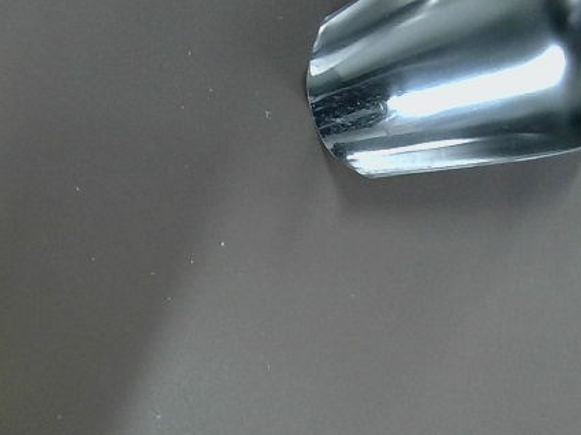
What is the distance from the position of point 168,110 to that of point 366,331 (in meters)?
0.136

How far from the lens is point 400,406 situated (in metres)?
0.294

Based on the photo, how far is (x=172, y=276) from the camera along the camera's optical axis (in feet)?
0.956

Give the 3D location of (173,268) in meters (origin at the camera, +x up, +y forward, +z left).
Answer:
(-0.023, 0.291, 0.054)

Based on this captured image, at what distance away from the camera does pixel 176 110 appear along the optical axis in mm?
290

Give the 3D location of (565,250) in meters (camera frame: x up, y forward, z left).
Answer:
(-0.015, 0.295, -0.127)

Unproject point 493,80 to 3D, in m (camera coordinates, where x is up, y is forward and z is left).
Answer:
(0.057, 0.267, -0.084)

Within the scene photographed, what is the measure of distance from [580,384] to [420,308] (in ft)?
0.276

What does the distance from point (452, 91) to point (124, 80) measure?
0.474 feet

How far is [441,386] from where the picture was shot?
29.5 centimetres

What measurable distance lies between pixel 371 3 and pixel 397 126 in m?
0.052

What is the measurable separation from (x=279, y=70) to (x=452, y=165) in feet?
0.289

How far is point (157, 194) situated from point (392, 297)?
0.118m

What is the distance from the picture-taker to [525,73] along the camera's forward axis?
265 mm

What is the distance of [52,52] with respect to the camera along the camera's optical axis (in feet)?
0.947

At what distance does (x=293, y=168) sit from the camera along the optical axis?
0.292 m

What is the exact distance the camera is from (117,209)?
29.1 centimetres

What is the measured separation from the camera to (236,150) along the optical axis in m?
0.291
